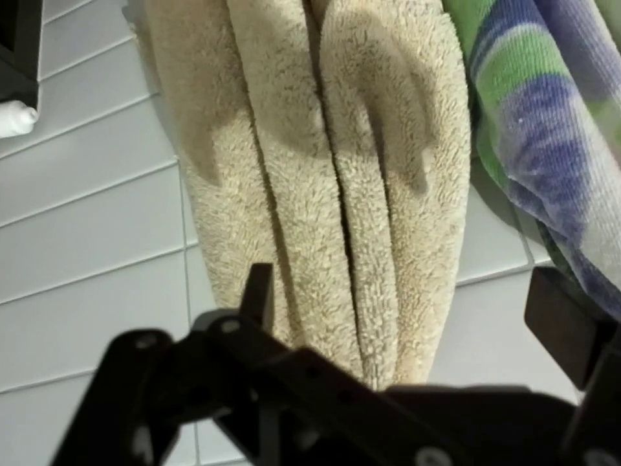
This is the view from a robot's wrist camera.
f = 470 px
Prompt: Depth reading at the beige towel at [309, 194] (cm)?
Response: 19.9 centimetres

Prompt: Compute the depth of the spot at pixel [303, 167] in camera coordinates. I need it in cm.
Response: 20.1 centimetres

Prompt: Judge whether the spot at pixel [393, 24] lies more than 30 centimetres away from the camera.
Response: No

